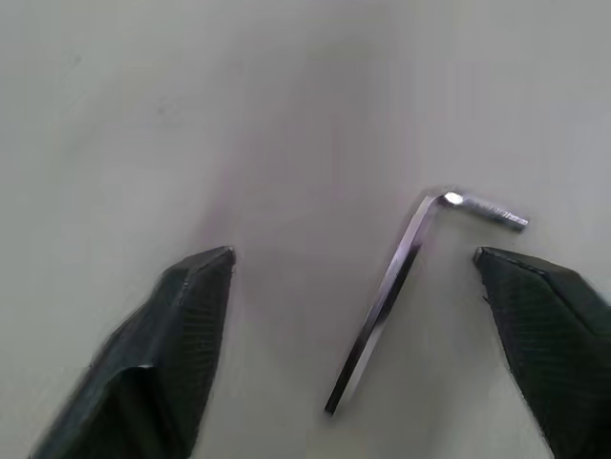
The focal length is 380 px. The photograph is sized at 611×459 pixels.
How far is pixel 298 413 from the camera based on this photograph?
9.9cm

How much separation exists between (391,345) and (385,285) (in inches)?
0.63

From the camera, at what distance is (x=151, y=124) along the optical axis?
122mm

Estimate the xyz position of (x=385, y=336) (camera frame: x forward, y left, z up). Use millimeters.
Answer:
(101, -23, -29)

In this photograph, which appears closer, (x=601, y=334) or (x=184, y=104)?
(x=601, y=334)

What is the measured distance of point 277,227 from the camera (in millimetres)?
111

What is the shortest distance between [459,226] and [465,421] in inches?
2.02

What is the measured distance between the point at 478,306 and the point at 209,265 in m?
0.07

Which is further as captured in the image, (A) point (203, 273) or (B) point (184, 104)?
(B) point (184, 104)

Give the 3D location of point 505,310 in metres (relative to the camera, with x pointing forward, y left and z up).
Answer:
(0.087, -0.048, -0.019)

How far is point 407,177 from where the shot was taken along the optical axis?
11.0cm

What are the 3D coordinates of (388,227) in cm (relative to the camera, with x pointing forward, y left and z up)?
(10.7, -2.5, 0.0)

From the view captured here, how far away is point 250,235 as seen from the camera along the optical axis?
0.11m

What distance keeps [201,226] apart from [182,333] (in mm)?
53

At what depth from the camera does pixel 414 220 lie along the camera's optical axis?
0.11 meters

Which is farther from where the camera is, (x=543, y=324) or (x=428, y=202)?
(x=428, y=202)

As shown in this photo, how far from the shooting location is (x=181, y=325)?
0.07 m

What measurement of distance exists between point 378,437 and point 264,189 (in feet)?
0.25

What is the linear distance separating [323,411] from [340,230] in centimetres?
4.9

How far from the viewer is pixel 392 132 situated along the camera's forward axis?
114 mm

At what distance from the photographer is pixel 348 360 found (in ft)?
0.33
